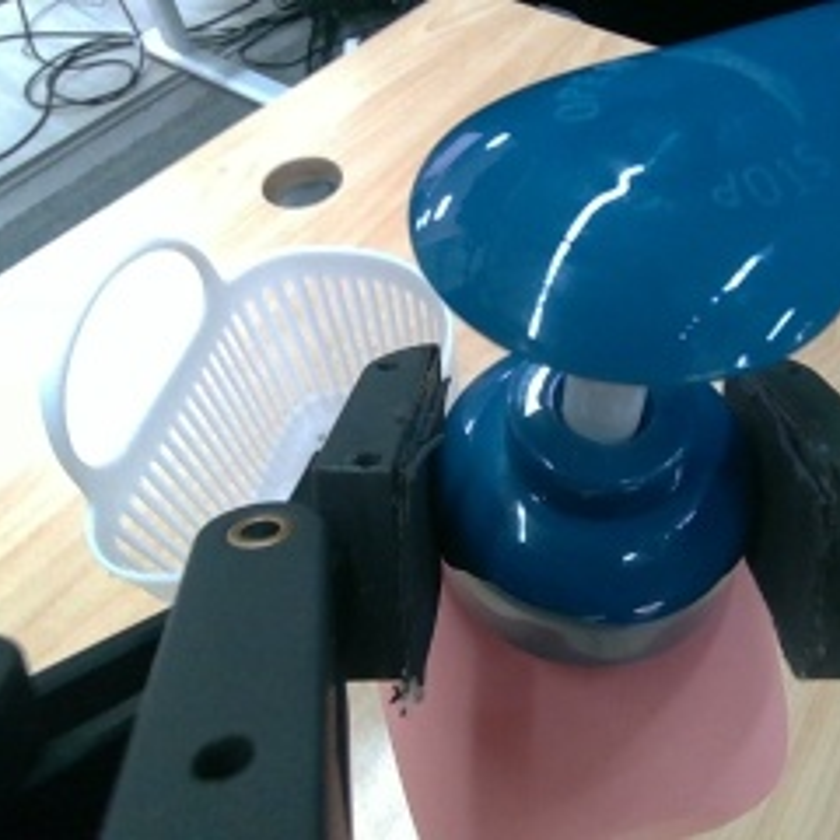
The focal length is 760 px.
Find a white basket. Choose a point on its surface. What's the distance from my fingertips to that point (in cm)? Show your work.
Where the fingertips would meet: pixel (603, 433), depth ~ 11.2 cm
White basket: pixel (327, 306), depth ~ 30.3 cm
Forward = object depth - fingertip depth = 30.3 - 11.2 = 19.1 cm
Right of the fingertips ~ -9.3 cm
Down from the fingertips ~ -4.8 cm
Distance = sqrt(forward**2 + right**2 + down**2) = sqrt(19.1**2 + (-9.3)**2 + (-4.8)**2) = 21.8 cm
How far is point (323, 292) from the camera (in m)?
0.300
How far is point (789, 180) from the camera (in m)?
0.066
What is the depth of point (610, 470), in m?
0.087
